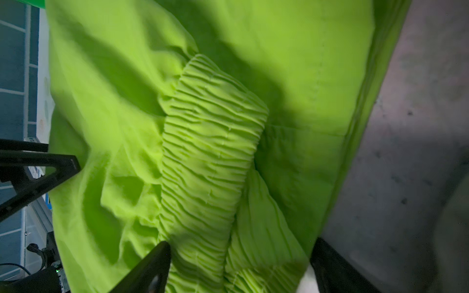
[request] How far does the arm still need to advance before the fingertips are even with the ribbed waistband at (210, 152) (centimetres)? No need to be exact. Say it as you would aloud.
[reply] One centimetre.
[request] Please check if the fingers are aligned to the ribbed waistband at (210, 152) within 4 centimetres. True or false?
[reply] False.
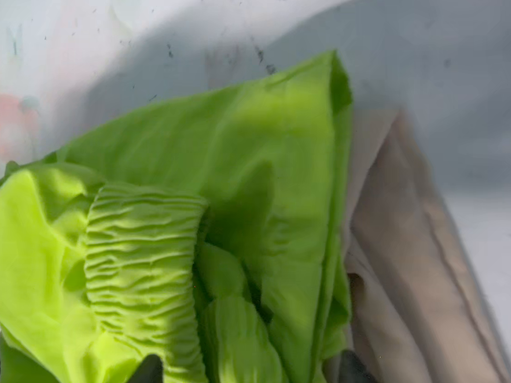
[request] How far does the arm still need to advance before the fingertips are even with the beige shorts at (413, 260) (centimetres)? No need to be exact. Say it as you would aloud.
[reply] Five centimetres.
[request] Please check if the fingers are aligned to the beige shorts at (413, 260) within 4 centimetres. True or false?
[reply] False.
